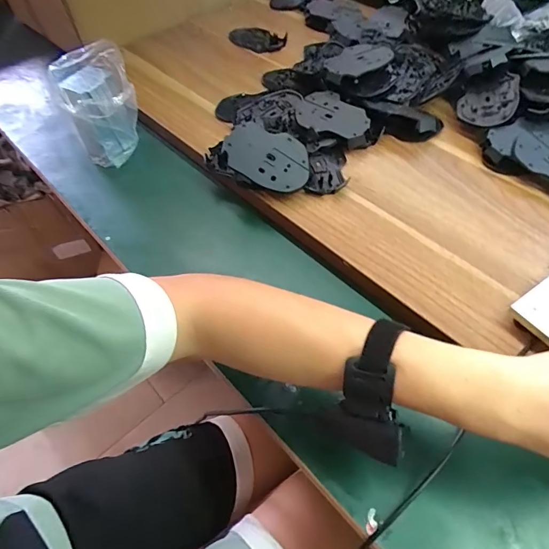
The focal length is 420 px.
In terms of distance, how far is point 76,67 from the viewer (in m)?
0.538

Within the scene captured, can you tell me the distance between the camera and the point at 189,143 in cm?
57.5

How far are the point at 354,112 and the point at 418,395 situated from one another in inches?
16.66

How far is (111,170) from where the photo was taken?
0.607 metres

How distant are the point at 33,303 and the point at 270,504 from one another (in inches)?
14.25

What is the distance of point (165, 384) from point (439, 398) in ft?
3.255

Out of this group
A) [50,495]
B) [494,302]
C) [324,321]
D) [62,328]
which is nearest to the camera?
[62,328]

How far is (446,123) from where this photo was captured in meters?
0.606

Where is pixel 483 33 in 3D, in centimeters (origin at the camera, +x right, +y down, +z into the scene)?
(36.5, -42.1, 72.5)

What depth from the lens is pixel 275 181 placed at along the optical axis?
0.505 metres

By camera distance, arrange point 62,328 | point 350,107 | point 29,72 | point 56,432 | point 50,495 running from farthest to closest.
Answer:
point 56,432, point 29,72, point 350,107, point 50,495, point 62,328

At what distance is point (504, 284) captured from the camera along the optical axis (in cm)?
44.8

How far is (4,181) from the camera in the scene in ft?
3.414

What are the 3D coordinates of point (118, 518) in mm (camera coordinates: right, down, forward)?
(-184, 289, 492)

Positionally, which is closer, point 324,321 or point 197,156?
point 324,321

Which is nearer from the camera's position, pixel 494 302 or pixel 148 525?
pixel 494 302

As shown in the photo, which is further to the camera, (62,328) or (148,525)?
(148,525)

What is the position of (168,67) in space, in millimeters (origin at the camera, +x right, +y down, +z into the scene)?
(-178, -349, 699)

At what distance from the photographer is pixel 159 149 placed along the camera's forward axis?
0.611 meters

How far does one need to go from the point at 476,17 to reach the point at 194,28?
50.3cm

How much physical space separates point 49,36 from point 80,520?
80.7cm

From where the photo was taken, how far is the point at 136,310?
0.982ft

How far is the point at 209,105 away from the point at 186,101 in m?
0.040
